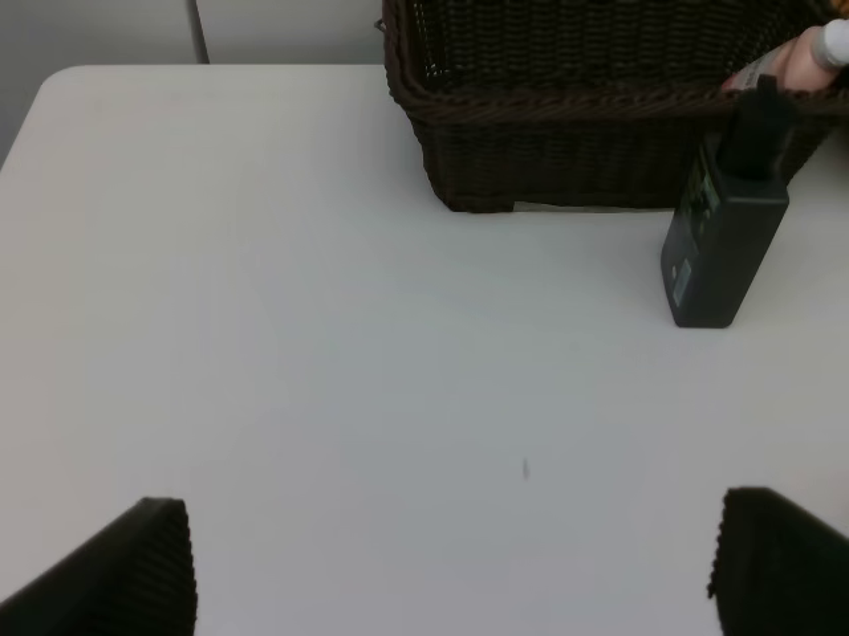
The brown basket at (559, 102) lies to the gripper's right.
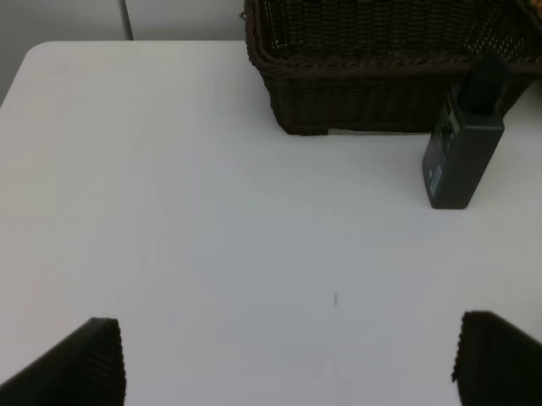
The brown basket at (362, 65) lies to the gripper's right.
